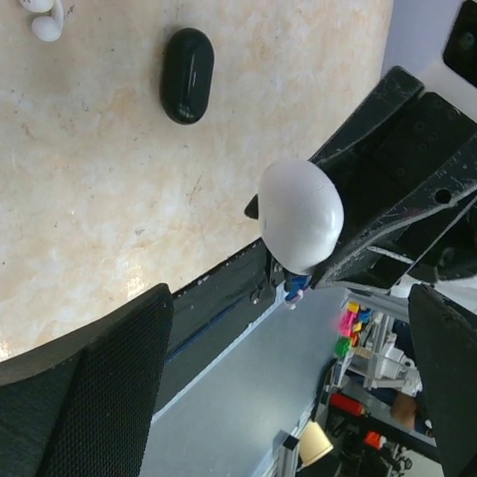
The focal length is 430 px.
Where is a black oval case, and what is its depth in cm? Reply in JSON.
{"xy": [189, 52], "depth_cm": 29.8}
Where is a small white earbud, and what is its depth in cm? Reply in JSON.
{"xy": [48, 25], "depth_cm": 22.1}
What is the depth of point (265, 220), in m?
0.17
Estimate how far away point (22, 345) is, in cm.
27.4
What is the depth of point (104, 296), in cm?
32.4
